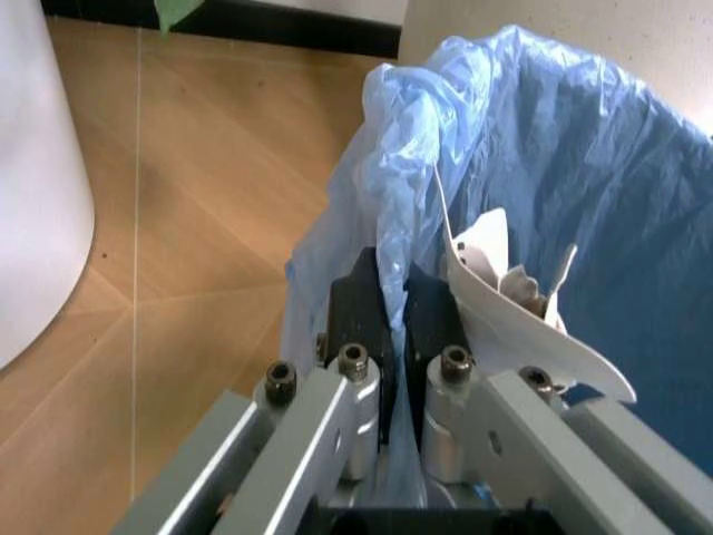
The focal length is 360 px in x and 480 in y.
The point at x=206, y=73 sits sixty-seven centimetres from the camera.
Comparing the point at x=535, y=457 with the point at x=150, y=454, the nearer to the camera is the point at x=535, y=457.
In this image, the depth of the point at x=388, y=241 is roughly eleven centimetres.
The depth of the point at x=154, y=262 is forty-eight centimetres.
The point at x=388, y=241 and the point at x=154, y=262 are forty-six centimetres apart.
The depth of the point at x=22, y=216 is thirty-three centimetres.
From the viewpoint of this photo, the point at x=486, y=310 is thirteen centimetres away.
